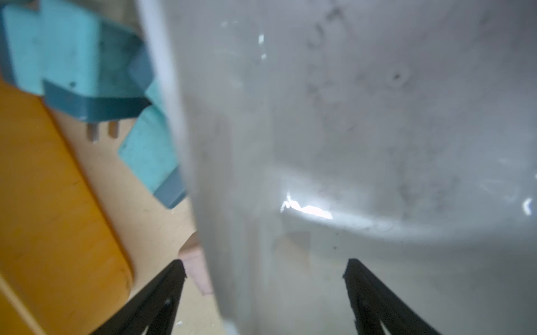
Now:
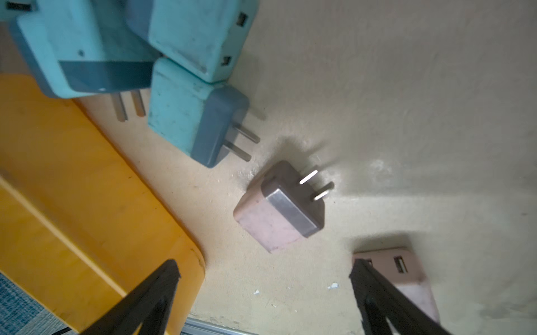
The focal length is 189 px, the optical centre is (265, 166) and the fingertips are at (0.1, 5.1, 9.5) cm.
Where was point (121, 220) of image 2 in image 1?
[51, 232]
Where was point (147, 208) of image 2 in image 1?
[85, 221]
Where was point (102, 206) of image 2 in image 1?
[33, 213]
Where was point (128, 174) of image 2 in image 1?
[75, 179]
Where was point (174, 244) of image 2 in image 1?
[104, 263]
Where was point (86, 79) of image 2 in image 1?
[69, 105]
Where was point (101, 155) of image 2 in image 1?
[51, 156]
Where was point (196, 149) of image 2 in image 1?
[160, 191]
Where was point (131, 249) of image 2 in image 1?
[53, 266]
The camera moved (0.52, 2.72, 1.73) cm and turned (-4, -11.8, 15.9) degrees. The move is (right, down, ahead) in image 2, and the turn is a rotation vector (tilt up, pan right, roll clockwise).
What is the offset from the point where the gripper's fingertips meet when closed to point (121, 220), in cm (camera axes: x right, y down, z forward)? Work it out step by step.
Match in image 1: (51, 232)
Lens distortion: small
With the camera's turn undone = (51, 232) rotated by (4, 11.8, -15.9) degrees = (146, 249)
Disparity in y = 249 − 220 = 29 px
Pixels from centre = 249 − 166 = 83 px
Depth = (focal length × move down − pixels from centre × move ahead) ÷ disparity = (189 × 2.72 − 83 × 1.73) ÷ 29 = (514.08 − 143.59) ÷ 29 = 370.49 ÷ 29 = 12.8 cm
Right of the camera ≈ -9.8 cm
Down from the camera ≈ 3.5 cm
Offset = (right, down, depth) − fingertips = (-9.8, 3.5, 12.8) − (0.1, 5.1, 9.5) = (-9.9, -1.6, 3.3) cm
Between the fingers? no
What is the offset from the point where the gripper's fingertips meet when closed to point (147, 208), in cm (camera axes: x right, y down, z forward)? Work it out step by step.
Match in image 1: (85, 221)
Lens distortion: small
With the camera's turn undone = (85, 221) rotated by (4, 11.8, -15.9) degrees = (166, 235)
Disparity in y = 235 − 208 = 27 px
Pixels from centre = 235 − 166 = 69 px
Depth = (focal length × move down − pixels from centre × move ahead) ÷ disparity = (189 × 2.72 − 69 × 1.73) ÷ 27 = (514.08 − 119.37) ÷ 27 = 394.71 ÷ 27 = 14.6 cm
Right of the camera = (x − centre x) × depth ÷ focal length = (147 − 265) × 14.6 ÷ 189 = -9.1 cm
Down from the camera = (y − centre y) × depth ÷ focal length = (208 − 166) × 14.6 ÷ 189 = 3.2 cm
Offset = (right, down, depth) − fingertips = (-9.1, 3.2, 14.6) − (0.1, 5.1, 9.5) = (-9.2, -1.9, 5.1) cm
Between the fingers? no
